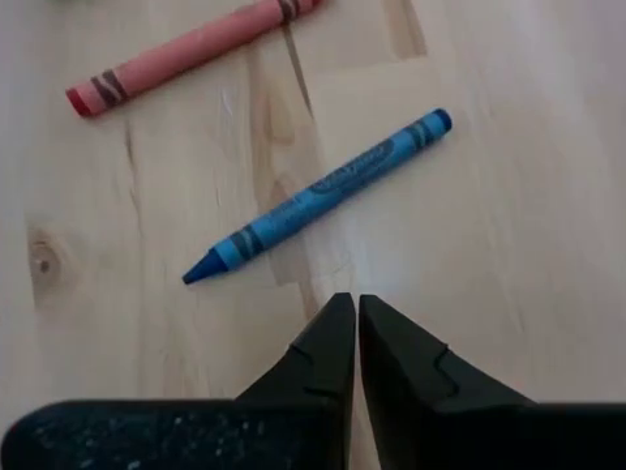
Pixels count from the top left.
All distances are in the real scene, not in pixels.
* **direct distance pixel (196, 133)–pixel (371, 445):** 0.103 m
* **distance from camera to the blue crayon at pixel (318, 196):** 0.122 m
* **spatial distance pixel (377, 161) to the blue crayon at pixel (318, 196):** 0.021 m
* **3D dist pixel (140, 165) to pixel (271, 152):** 0.039 m
* **less depth (pixel (371, 445) vs pixel (458, 95)):** pixel (371, 445)
* **distance from camera to pixel (377, 161):** 0.126 m
* **pixel (458, 95) → pixel (339, 166) length:** 0.048 m
* **lens-to-pixel (140, 165) distance:** 0.125 m
